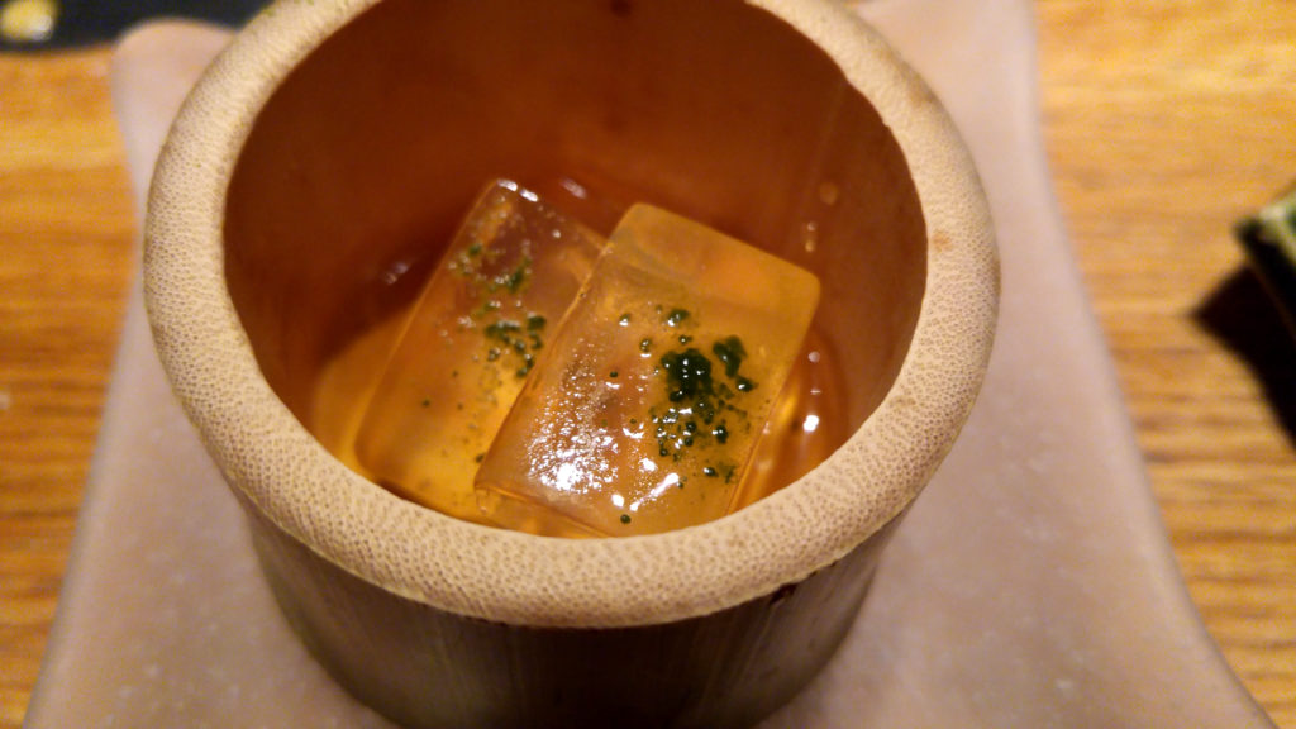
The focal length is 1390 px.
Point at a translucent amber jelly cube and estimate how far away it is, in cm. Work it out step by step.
Position in the image: (651, 384)
Edge pixels: (532, 529), (760, 252)
Size in pixels = √((760 − 532)² + (529 − 252)²) = 359 px
Physical size ≈ 3.2 cm
Distance = focal length × physical size ÷ size in pixels = 1390 × 3.2 ÷ 359 = 12.4 cm
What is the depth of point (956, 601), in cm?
13.4
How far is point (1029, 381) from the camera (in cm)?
14.7
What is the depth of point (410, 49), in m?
0.132
